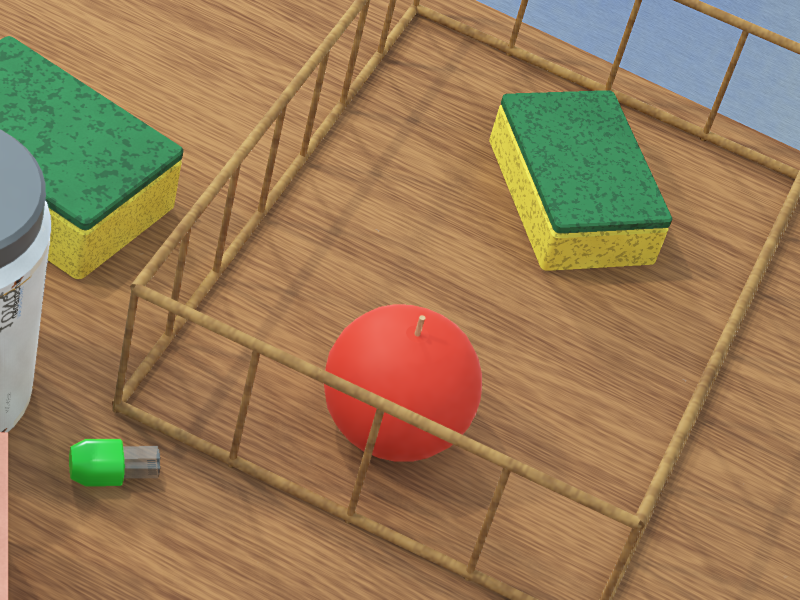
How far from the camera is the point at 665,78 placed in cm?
243.0

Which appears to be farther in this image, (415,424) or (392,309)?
(392,309)

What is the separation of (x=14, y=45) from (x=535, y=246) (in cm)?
26.0

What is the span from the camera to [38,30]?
1095 mm

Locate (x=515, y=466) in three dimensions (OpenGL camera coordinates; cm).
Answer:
(4.5, -6.4, -86.0)

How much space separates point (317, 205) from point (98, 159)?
11.5cm

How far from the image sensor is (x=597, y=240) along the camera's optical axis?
1039 mm

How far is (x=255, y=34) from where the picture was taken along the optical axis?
3.691 ft

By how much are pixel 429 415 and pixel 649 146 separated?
0.893 ft

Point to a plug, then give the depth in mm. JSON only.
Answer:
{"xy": [111, 462], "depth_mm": 903}

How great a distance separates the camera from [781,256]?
108.8 centimetres

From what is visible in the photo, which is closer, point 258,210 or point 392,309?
point 392,309

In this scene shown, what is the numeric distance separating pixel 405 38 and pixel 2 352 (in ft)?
1.162

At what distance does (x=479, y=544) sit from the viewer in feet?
2.945

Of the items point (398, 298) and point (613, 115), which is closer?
point (398, 298)

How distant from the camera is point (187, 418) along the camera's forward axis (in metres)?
0.945

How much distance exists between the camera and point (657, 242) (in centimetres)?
105.2

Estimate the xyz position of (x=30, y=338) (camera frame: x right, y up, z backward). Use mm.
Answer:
(-147, -15, -886)
